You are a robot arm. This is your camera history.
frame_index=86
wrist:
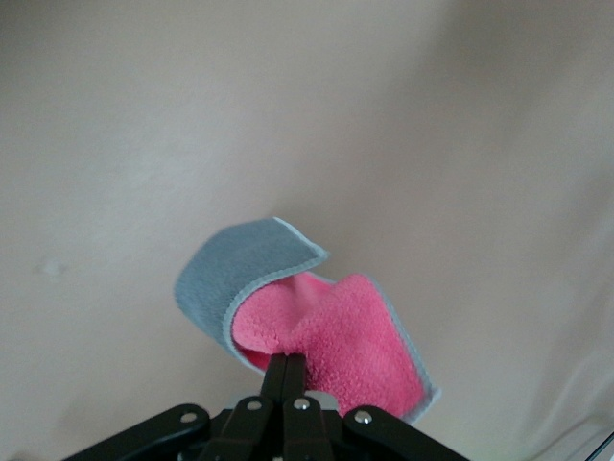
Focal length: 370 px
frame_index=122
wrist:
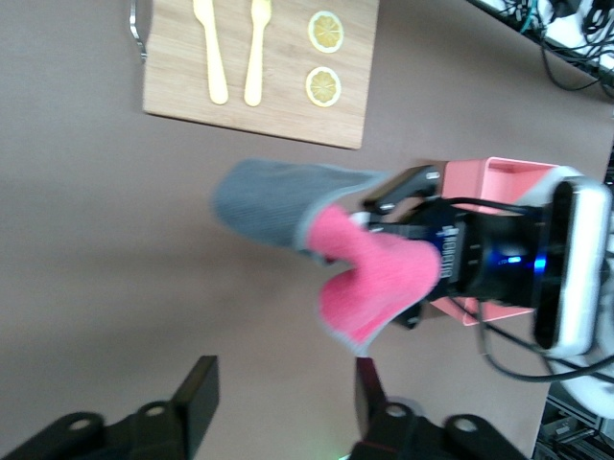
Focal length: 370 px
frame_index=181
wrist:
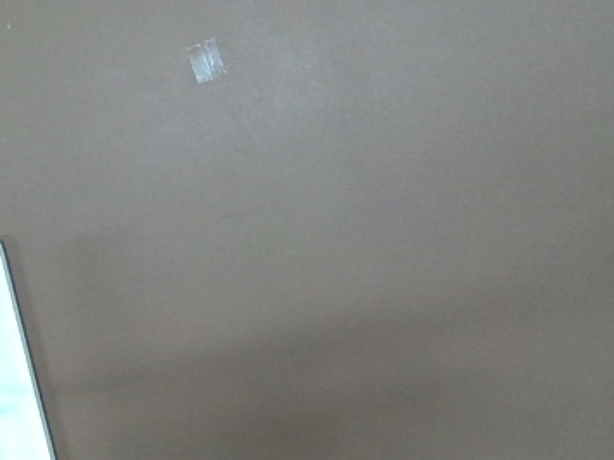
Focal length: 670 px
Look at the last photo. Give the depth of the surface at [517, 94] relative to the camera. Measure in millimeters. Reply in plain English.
Roughly 537 millimeters.
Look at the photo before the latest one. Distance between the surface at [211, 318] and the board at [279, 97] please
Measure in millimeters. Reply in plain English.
roughly 342 millimeters
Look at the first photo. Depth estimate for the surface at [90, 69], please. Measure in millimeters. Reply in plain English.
I'd say 425 millimeters.
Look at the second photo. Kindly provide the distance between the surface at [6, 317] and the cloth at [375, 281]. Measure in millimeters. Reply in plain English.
The distance is about 475 millimeters.
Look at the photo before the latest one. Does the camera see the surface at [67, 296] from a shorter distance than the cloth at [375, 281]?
no
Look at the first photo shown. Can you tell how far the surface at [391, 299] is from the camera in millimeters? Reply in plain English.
533 millimeters or so.
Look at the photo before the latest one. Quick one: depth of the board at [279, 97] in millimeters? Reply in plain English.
Roughly 512 millimeters.
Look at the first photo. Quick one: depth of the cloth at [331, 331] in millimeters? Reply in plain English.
Its depth is about 158 millimeters.
